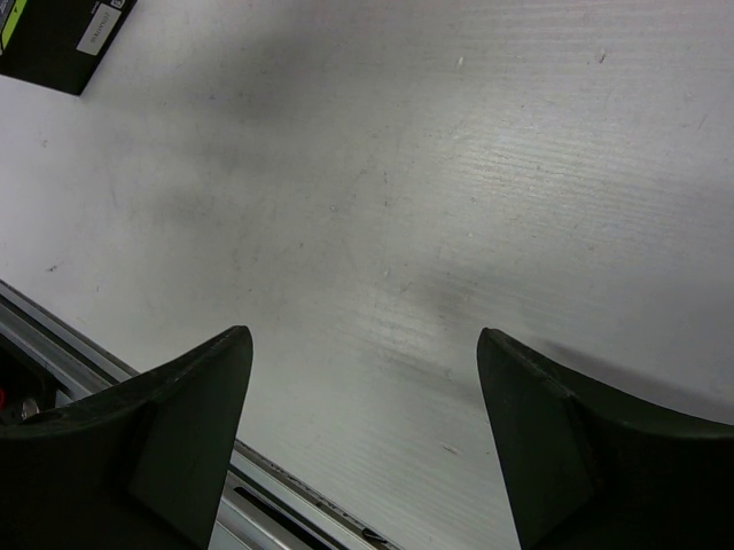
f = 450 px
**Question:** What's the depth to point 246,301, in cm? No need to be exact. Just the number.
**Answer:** 25

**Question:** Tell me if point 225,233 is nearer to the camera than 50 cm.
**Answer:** Yes

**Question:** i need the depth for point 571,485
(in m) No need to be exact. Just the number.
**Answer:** 0.08

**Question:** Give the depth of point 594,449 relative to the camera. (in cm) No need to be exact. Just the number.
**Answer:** 7

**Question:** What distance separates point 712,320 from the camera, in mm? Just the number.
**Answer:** 143

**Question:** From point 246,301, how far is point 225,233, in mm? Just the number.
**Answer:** 42

